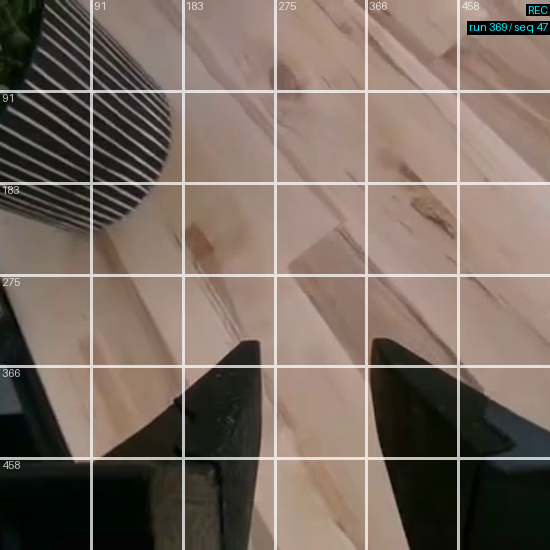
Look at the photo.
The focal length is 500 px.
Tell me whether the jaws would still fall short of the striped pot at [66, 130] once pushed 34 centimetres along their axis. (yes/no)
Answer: no
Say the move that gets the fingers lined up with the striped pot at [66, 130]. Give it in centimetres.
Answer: left 11.9 centimetres / up 3.7 centimetres
